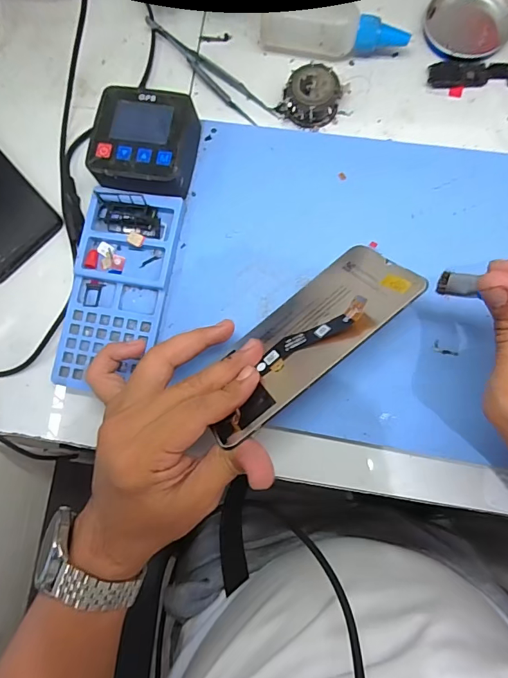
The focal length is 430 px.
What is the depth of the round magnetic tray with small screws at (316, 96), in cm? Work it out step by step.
Edges: (310, 63), (310, 129)
True size across the view ≈ 5.0 cm
Size in the image = 129 - 63 = 66 px
Depth = focal length × true size / size in the image = 430 × 5.0 / 66 = 32.6 cm
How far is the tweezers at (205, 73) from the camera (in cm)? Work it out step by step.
Edges: (148, 15), (276, 116)
True size across the view ≈ 13.2 cm
Size in the image = √((276 - 148)² + (116 - 15)²) = 163 px
Depth = focal length × true size / size in the image = 430 × 13.2 / 163 = 34.8 cm
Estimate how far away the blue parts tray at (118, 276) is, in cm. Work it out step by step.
Edges: (126, 192), (84, 389)
True size across the view ≈ 14.8 cm
Size in the image = √((126 - 84)² + (389 - 192)²) = 201 px
Depth = focal length × true size / size in the image = 430 × 14.8 / 201 = 31.7 cm
